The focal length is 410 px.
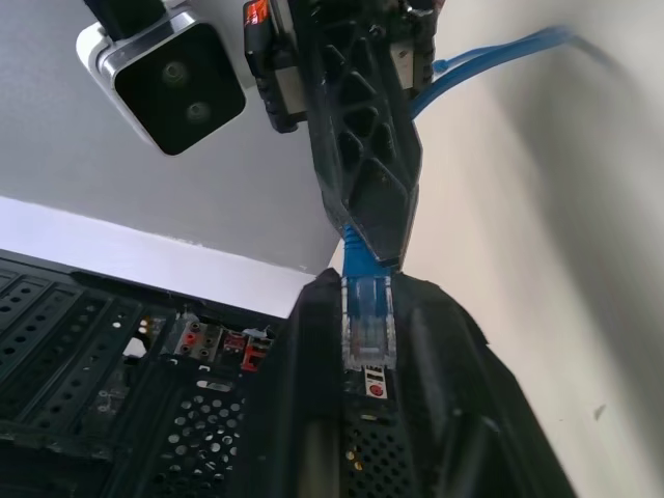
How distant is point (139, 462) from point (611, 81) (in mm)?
275

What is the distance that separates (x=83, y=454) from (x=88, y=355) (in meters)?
0.06

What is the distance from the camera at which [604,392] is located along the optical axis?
0.488ft

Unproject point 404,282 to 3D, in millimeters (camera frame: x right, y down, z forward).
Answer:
(15, 7, 87)

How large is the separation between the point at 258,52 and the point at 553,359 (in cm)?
16.7

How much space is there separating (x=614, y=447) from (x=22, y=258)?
1.141 feet

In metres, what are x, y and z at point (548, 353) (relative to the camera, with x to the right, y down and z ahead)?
(0.095, 0.045, 0.179)

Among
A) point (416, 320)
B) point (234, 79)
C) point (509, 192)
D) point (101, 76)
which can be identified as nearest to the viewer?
point (416, 320)

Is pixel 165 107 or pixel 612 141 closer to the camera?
pixel 165 107

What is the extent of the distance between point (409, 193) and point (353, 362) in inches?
1.53

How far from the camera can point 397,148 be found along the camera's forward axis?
93mm

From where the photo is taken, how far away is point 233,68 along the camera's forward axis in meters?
0.15

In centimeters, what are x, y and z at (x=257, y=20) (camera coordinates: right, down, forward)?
(-2.2, -6.8, 11.9)

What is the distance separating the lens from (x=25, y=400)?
0.666 feet

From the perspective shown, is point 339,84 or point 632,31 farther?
point 632,31

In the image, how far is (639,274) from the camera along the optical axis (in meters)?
0.15

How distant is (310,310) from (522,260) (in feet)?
0.56

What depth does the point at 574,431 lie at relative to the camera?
0.514ft

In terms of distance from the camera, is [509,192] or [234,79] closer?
[234,79]

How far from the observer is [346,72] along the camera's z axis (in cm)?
9.9

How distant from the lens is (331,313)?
0.08 meters

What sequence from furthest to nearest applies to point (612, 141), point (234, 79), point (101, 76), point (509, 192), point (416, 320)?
point (509, 192) → point (612, 141) → point (234, 79) → point (101, 76) → point (416, 320)

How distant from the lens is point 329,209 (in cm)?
10.1
